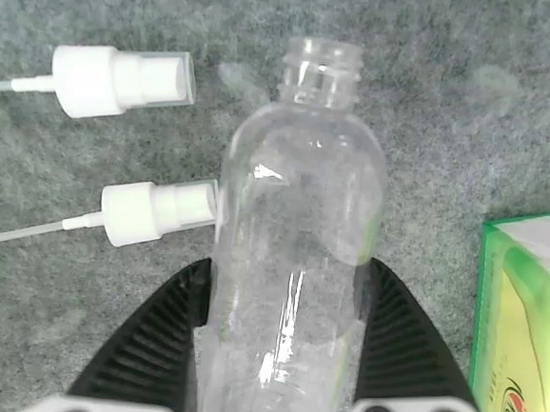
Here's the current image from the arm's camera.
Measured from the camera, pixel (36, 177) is 17.1 centimeters away.
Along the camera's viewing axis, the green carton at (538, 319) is 14.5 centimeters out.
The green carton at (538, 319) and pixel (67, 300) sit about 18.5 centimeters from each other.
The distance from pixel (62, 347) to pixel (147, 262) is 5.8 centimeters.
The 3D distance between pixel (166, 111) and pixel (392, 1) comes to 9.1 centimeters.
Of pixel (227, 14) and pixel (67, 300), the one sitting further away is pixel (67, 300).
